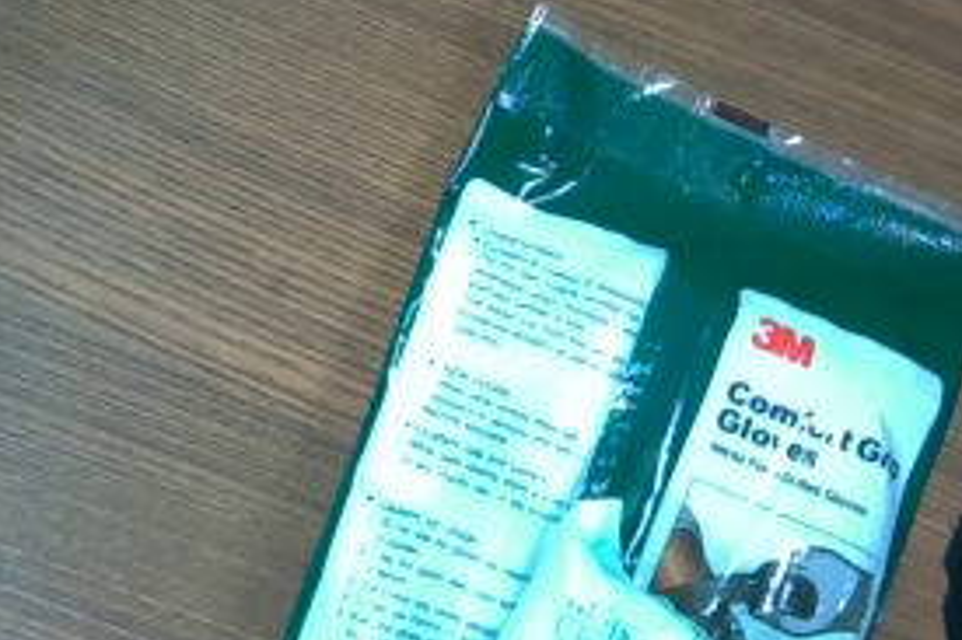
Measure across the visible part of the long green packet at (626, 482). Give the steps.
True span ≈ 12.8 cm
Edges: (379, 392), (889, 578)
Span in the image = √((889 - 379)² + (578 - 392)²) = 543 px
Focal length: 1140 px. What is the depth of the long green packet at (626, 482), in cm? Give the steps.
Distance = focal length × true span / span in the image = 1140 × 12.8 / 543 = 26.9 cm
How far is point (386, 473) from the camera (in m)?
0.26
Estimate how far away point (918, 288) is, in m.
0.28
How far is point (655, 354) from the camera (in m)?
0.27
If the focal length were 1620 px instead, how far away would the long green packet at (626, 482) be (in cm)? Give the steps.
Distance = focal length × true span / span in the image = 1620 × 12.8 / 543 = 38.2 cm
